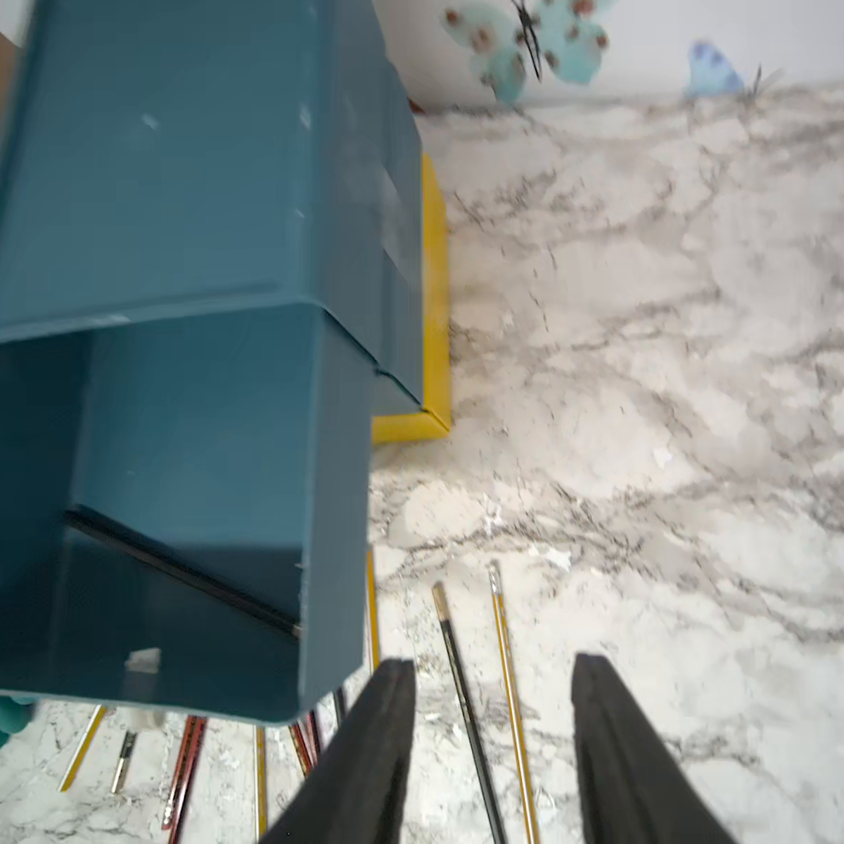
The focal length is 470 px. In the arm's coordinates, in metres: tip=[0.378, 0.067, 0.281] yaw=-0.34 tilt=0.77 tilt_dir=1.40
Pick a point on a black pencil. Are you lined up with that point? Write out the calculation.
Black pencil: at (441, 599)
Spot straight below the gripper: (541, 606)
Gap right in the picture ≈ -0.077 m
Gap up in the picture ≈ 0.004 m
Picture right, in the arm's axes = (cos(yaw), sin(yaw)) = (cos(-0.34), sin(-0.34)) = (0.943, -0.333)
Picture up, in the arm's axes = (-sin(yaw), cos(yaw)) = (0.333, 0.943)
Move = gap right × picture right + gap up × picture up = -0.077 × (0.943, -0.333) + 0.004 × (0.333, 0.943) = (-0.071, 0.029) m
Target = tip + move = (0.378, 0.067) + (-0.071, 0.029) = (0.307, 0.096) m
Distance to move = √((-0.071)² + 0.029²) = 0.077 m
Lined up (within 0.02 m)? 0.077 ≥ 0.02, so no
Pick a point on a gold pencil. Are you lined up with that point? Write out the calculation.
Gold pencil: at (497, 593)
Spot straight below the gripper: (541, 606)
Gap right in the picture ≈ -0.033 m
Gap up in the picture ≈ 0.009 m
Picture right, in the arm's axes = (cos(yaw), sin(yaw)) = (cos(-0.34), sin(-0.34)) = (0.943, -0.333)
Picture up, in the arm's axes = (-sin(yaw), cos(yaw)) = (0.333, 0.943)
Move = gap right × picture right + gap up × picture up = -0.033 × (0.943, -0.333) + 0.009 × (0.333, 0.943) = (-0.028, 0.019) m
Target = tip + move = (0.378, 0.067) + (-0.028, 0.019) = (0.350, 0.086) m
Distance to move = √((-0.028)² + 0.019²) = 0.034 m
Lined up (within 0.02 m)? 0.034 ≥ 0.02, so no
